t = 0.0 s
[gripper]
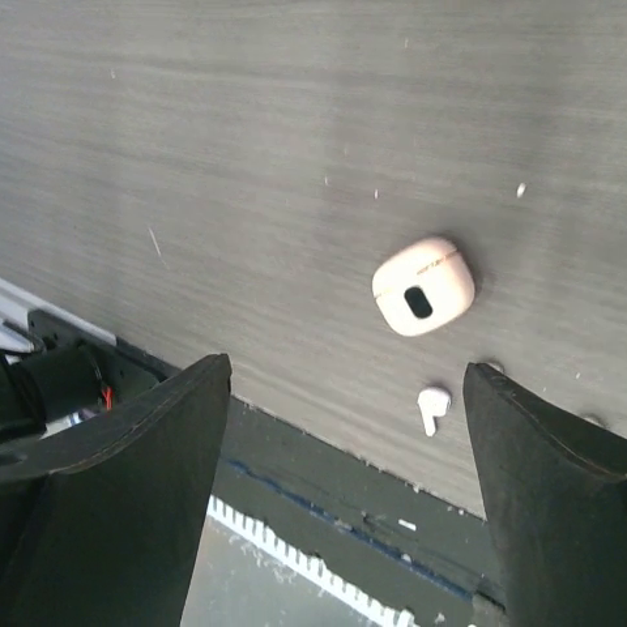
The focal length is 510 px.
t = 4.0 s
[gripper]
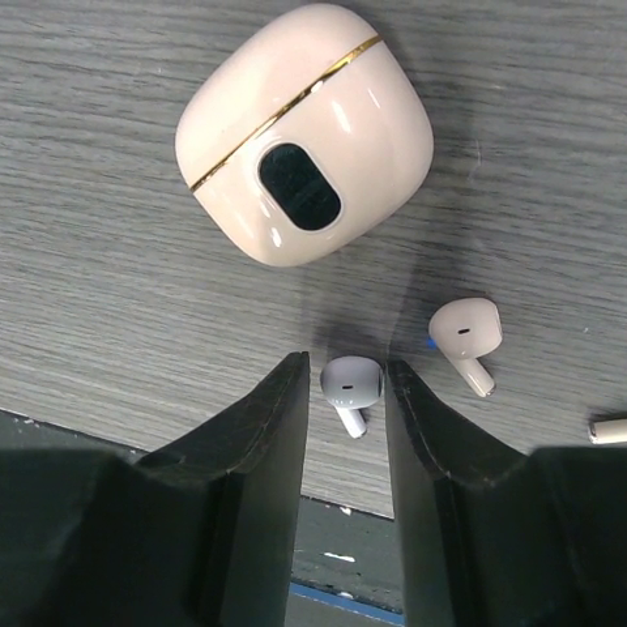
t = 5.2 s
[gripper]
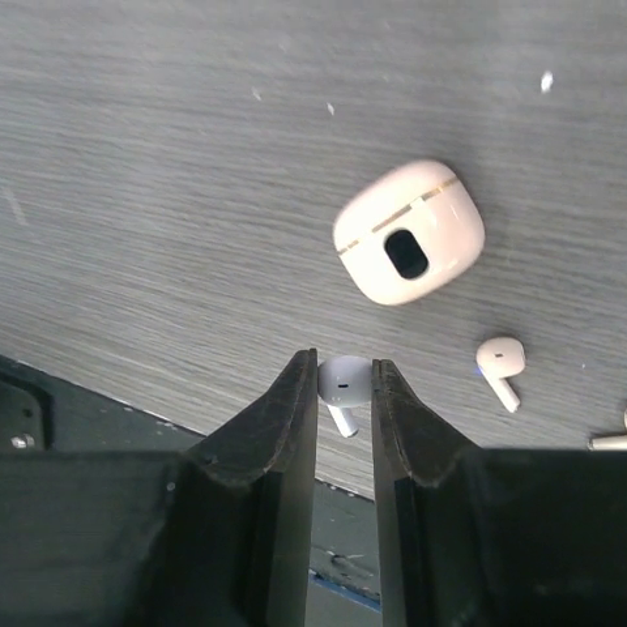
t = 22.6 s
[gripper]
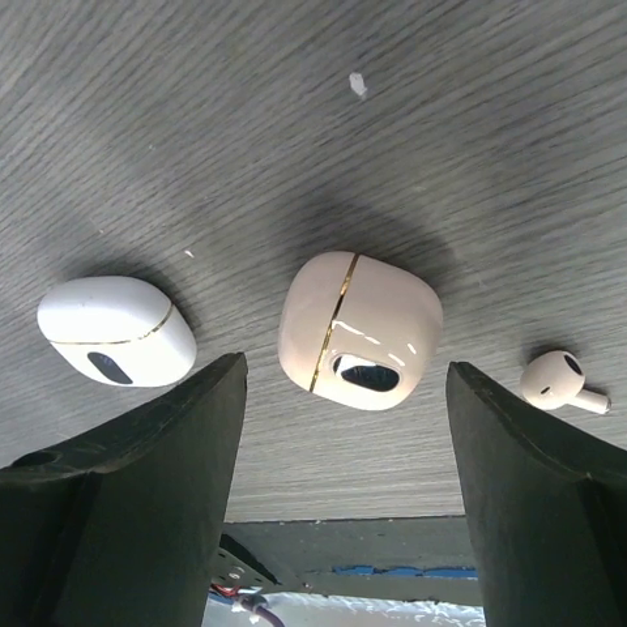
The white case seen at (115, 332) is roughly 51 millimetres across.
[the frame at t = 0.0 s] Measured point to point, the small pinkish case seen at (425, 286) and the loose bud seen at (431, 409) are 74 millimetres apart.
